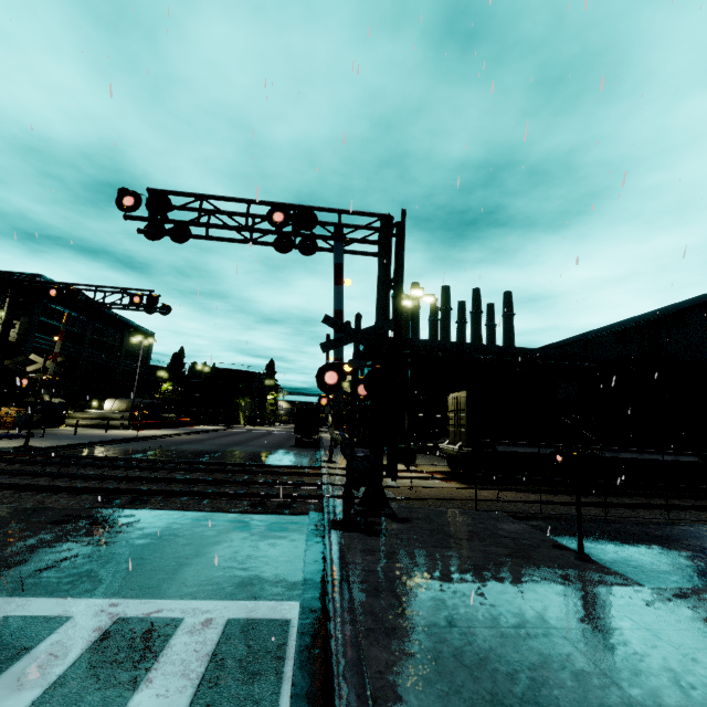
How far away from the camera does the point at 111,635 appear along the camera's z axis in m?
4.25

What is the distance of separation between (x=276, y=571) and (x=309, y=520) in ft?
9.92

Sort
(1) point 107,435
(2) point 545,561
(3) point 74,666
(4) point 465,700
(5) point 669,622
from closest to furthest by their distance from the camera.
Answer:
(4) point 465,700, (3) point 74,666, (5) point 669,622, (2) point 545,561, (1) point 107,435

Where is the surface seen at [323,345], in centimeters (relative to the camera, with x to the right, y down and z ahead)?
(-75, -21, 877)

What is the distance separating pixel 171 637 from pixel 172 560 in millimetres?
2484

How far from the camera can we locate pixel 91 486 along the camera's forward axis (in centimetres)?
1157

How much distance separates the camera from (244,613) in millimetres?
4891

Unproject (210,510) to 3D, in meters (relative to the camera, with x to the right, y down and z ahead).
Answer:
(-3.97, 4.37, 9.82)

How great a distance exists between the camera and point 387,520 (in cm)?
896

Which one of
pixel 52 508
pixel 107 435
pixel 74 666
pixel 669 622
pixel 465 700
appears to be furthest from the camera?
pixel 107 435

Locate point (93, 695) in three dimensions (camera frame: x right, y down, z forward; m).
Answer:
(-2.47, 3.25, 3.36)

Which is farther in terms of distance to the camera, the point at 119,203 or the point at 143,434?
the point at 143,434

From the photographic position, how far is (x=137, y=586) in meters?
5.47

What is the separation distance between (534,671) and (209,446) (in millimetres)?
28129

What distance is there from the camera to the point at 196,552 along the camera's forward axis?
6.89 metres

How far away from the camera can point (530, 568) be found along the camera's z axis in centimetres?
641

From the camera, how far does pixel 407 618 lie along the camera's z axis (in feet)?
14.9

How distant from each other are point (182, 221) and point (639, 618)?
12.8m

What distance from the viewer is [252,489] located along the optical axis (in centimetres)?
1243

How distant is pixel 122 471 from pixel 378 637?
14312 mm

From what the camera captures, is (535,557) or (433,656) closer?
(433,656)

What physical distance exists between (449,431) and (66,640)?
1676 cm

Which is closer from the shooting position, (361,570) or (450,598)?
(450,598)
